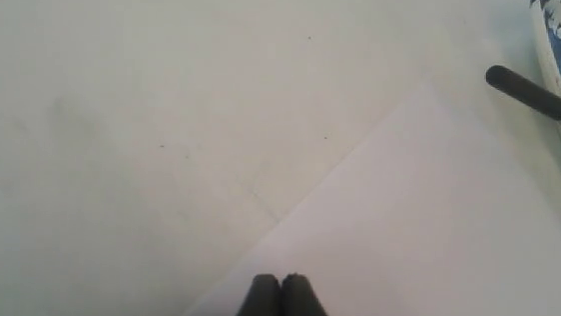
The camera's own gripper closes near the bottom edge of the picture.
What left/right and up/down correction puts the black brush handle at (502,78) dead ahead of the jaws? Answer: 96 millimetres to the right; 38 millimetres up
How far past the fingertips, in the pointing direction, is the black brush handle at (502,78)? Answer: ~114 millimetres
